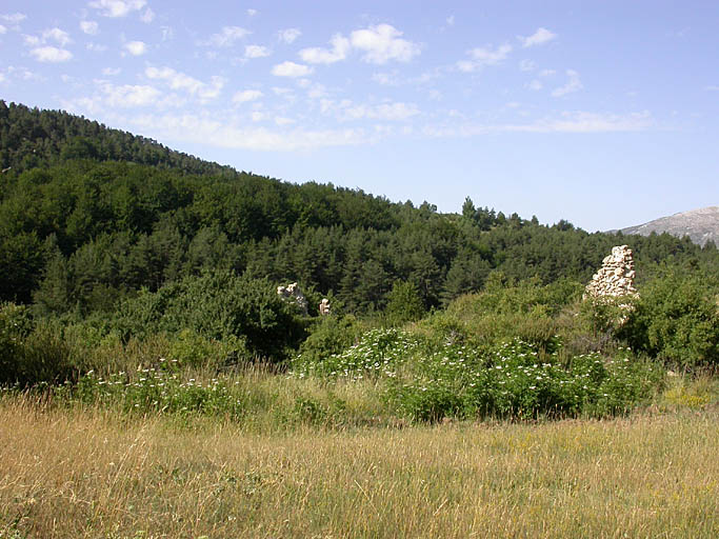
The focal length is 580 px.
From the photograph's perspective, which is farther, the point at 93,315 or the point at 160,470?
the point at 93,315

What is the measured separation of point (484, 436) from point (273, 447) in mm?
2108

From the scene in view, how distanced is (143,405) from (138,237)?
221 feet

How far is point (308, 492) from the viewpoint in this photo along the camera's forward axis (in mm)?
3521

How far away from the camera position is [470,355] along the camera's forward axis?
9109 mm

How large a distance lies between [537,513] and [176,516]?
205cm

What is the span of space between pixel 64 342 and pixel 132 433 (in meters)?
4.12

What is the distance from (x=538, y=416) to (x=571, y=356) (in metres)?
4.70

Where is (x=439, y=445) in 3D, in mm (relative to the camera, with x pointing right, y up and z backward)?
(701, -1545, -5062)

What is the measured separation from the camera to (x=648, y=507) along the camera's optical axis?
3566 mm

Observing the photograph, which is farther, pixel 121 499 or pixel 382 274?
pixel 382 274

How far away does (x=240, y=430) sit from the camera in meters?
5.52

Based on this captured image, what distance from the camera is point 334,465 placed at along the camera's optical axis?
13.6 ft

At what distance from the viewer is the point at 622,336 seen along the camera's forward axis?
1212 cm

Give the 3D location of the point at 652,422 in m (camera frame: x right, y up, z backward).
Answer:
(3.27, -1.71, -6.45)

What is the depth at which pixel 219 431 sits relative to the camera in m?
5.39

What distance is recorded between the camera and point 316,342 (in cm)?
1223

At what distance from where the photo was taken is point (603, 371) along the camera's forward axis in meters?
9.11

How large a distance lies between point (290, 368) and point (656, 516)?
8.26m

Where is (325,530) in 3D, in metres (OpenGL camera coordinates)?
(-0.18, -1.38, -3.07)

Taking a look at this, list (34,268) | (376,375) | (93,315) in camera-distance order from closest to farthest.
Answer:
(376,375), (93,315), (34,268)

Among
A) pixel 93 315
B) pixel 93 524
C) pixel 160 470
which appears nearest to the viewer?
pixel 93 524

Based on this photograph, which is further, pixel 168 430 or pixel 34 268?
pixel 34 268
